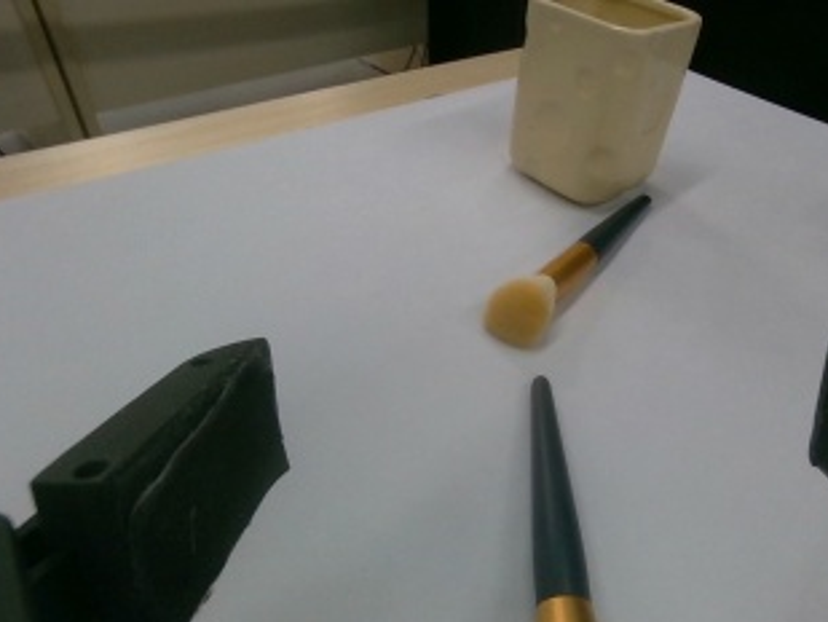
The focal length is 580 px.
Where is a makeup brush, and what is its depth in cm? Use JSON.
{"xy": [523, 301], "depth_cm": 26.4}
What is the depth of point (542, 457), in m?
0.215
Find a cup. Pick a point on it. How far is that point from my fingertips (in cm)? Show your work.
Where the fingertips would meet: at (537, 360), depth: about 11.4 cm
Cup: at (606, 46), depth: about 30.5 cm
Forward = object depth - fingertip depth = 30.5 - 11.4 = 19.1 cm
Right of the fingertips: about 5.3 cm
Down from the fingertips: about -15.3 cm
Straight-line distance = sqrt(forward^2 + right^2 + down^2) = sqrt(19.1^2 + 5.3^2 + (-15.3)^2) = 25.0 cm
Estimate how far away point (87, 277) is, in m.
0.275
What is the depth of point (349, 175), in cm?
37.1
